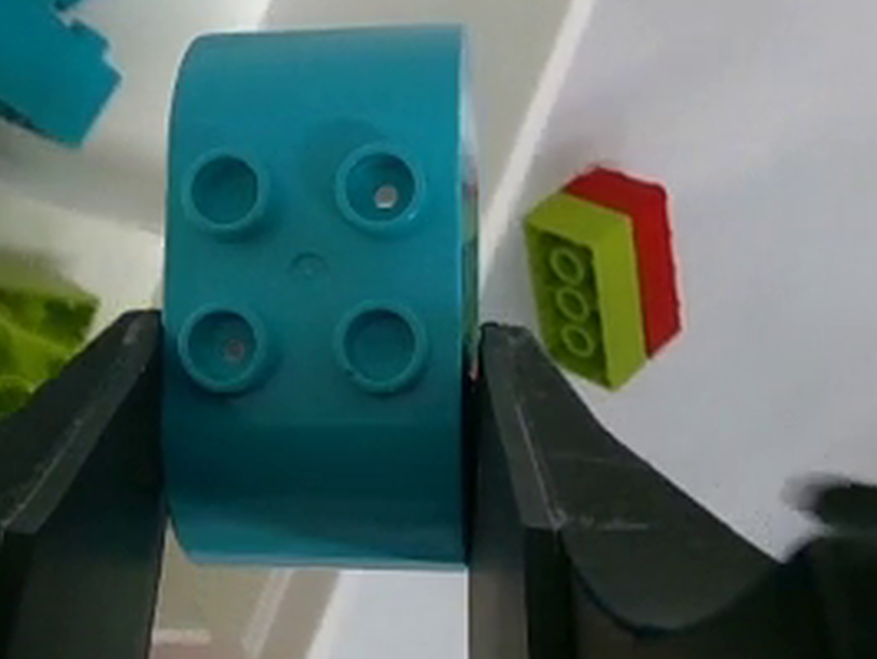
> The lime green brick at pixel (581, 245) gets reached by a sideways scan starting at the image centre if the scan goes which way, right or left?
Right.
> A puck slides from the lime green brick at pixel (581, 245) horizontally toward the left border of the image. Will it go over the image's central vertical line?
Yes.
